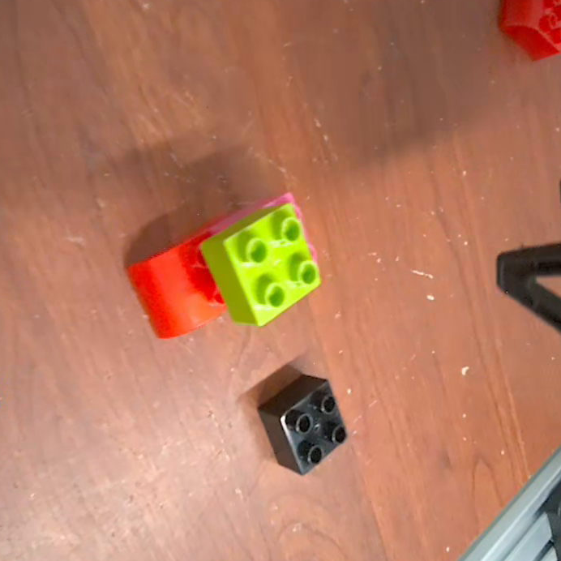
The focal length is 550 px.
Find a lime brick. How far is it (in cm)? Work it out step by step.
Pixel: (260, 262)
Opposite edges: (219, 288), (309, 246)
Size in the image = sqrt((309 - 219)^2 + (288 - 246)^2) = 99 px
True size ≈ 3.6 cm
Distance = focal length * true size / size in the image = 550 * 3.6 / 99 = 20.0 cm
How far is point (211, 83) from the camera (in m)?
0.243
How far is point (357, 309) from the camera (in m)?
0.297
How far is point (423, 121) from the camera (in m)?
0.324
